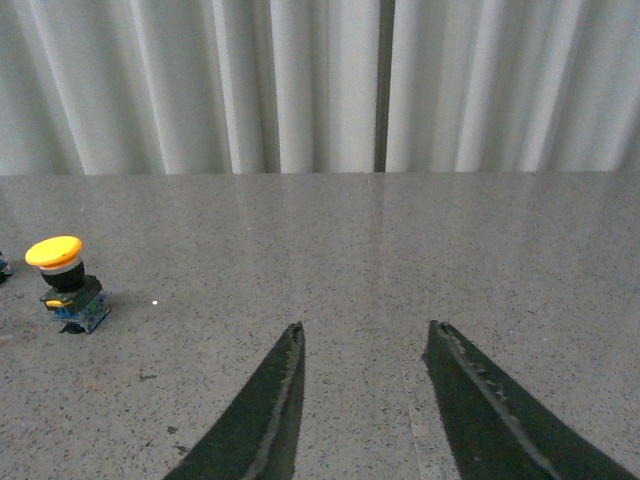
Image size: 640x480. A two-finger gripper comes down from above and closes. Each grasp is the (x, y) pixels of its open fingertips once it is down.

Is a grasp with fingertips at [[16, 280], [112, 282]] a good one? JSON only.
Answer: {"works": true}

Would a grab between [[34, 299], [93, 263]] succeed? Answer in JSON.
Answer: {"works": true}

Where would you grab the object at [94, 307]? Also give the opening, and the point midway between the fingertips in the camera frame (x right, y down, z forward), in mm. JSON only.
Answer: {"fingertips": [[23, 294], [105, 266]], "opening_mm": 59, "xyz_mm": [-204, 28, 318]}

